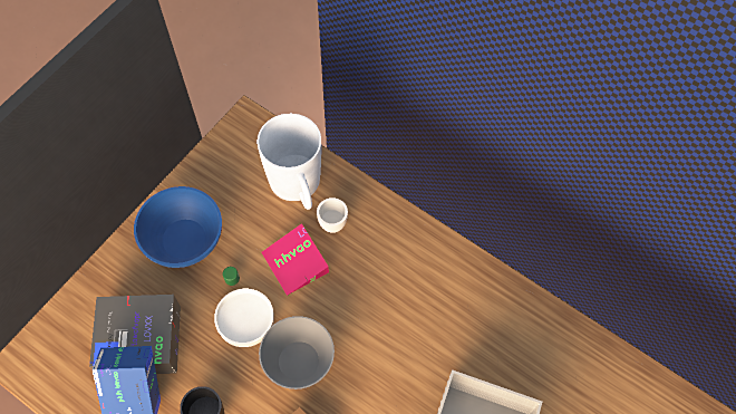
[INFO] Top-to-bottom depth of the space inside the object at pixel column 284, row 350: 4.4 cm
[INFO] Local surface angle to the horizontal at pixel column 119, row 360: 36 degrees
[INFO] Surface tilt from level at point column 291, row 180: 87 degrees
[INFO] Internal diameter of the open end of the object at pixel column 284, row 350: 9.7 cm
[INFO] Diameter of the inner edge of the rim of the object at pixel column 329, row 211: 3.9 cm
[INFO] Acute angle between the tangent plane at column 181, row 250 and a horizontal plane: 0 degrees
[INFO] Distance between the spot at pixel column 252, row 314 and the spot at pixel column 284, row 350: 7.3 cm
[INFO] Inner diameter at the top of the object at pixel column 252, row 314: 7.8 cm
